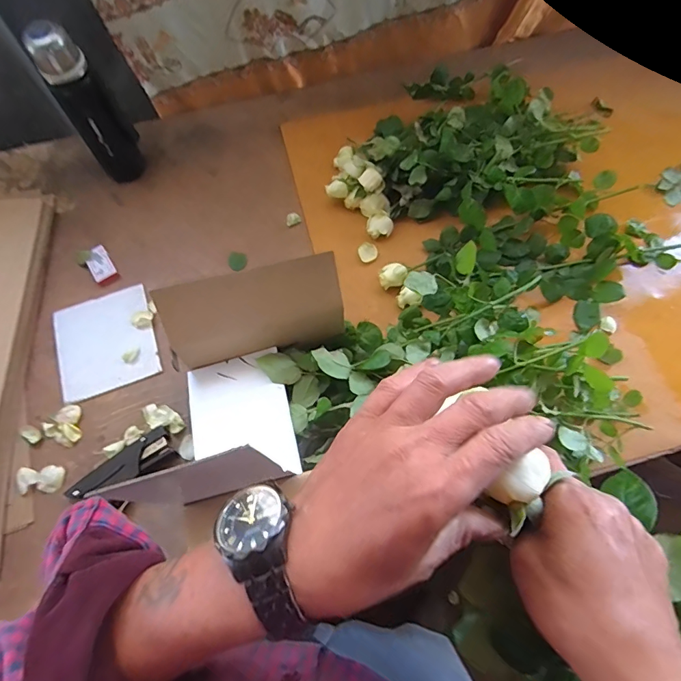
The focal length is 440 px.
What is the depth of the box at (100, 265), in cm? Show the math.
Edges: (91, 249), (110, 283)
Actual size ≈ 6.9 cm
Apparent size = √((110 − 91)² + (283 − 249)²) = 39 px
Depth = focal length × actual size / apparent size = 440 × 6.9 / 39 = 77.8 cm
